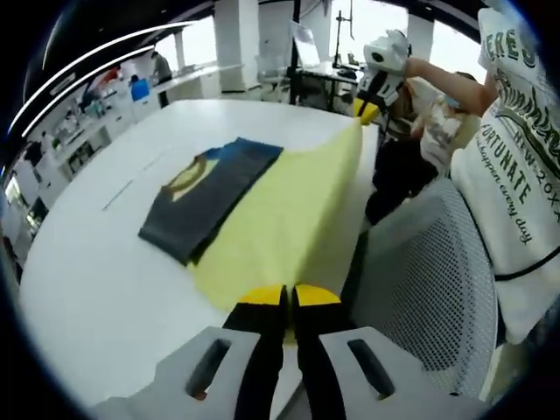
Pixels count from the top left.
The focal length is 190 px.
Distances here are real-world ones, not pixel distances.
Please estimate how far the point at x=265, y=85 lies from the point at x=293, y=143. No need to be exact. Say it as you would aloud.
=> three hundred forty-one centimetres
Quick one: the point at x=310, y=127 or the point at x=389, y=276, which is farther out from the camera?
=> the point at x=310, y=127
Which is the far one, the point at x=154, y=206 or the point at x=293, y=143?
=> the point at x=293, y=143
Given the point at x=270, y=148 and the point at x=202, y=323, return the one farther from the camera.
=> the point at x=270, y=148
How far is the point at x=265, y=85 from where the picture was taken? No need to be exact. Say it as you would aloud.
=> three hundred five centimetres
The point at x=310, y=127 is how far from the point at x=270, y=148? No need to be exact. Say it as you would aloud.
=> nineteen centimetres
